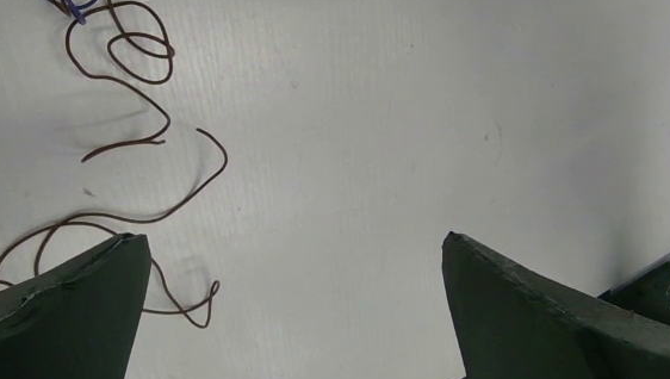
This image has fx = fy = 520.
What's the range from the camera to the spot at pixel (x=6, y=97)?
226 millimeters.
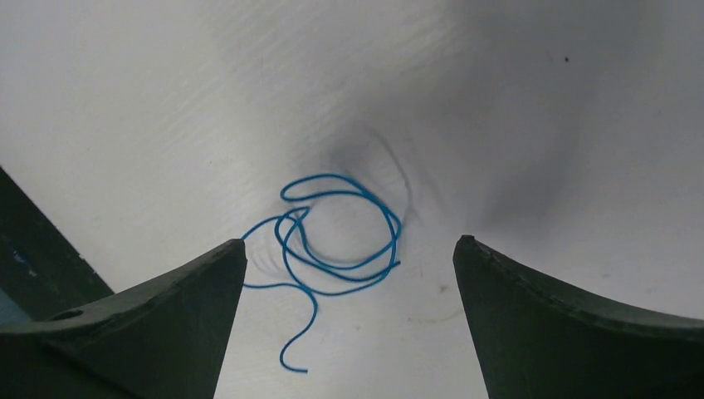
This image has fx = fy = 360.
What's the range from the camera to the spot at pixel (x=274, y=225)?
201 millimeters.
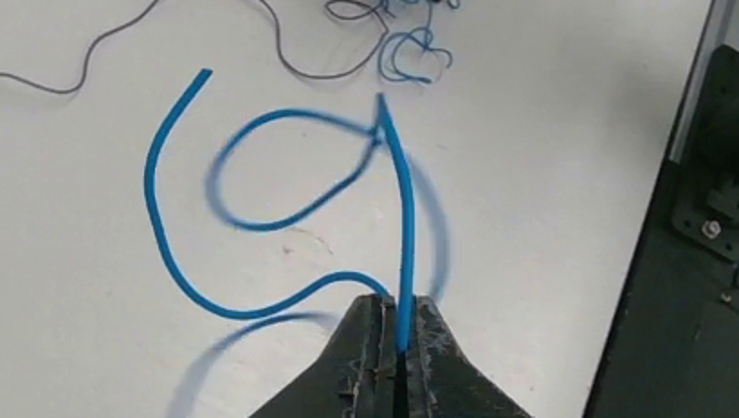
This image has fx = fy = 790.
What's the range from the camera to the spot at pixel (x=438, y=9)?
625 millimeters.
